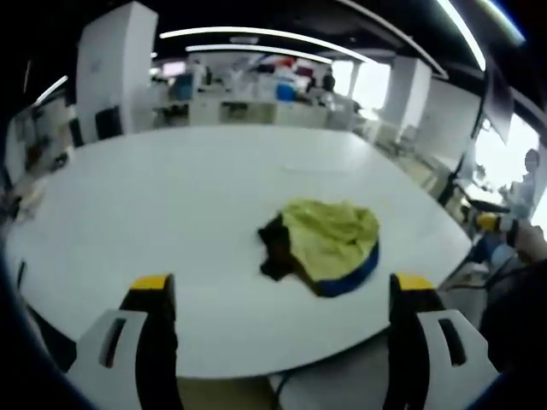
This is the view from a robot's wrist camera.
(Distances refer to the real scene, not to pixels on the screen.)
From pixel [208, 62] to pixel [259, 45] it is 2.08m.
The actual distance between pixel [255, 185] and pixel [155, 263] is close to 0.37m.
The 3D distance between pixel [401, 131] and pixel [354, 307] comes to 4.24m.
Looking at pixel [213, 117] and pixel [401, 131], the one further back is pixel [401, 131].
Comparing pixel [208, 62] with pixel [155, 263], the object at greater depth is pixel [208, 62].
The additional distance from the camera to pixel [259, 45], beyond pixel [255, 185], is 4.44m.
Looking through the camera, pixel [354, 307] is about 0.29m away.
